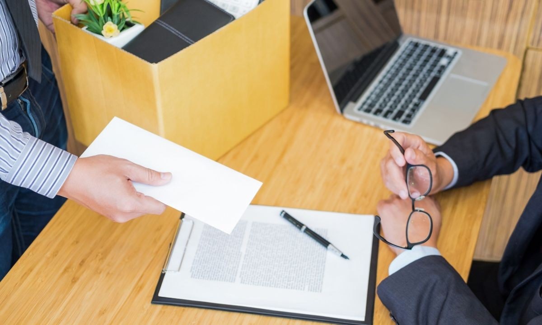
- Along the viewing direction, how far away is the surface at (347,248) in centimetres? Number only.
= 124
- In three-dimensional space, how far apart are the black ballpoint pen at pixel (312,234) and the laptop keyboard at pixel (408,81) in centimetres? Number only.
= 41
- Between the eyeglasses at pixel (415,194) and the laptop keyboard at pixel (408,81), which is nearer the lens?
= eyeglasses
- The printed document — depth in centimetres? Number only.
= 122
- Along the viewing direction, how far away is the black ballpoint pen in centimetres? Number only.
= 125
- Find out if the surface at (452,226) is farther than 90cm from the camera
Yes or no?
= yes
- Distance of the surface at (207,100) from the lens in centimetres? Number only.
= 131
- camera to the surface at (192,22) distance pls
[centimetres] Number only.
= 129
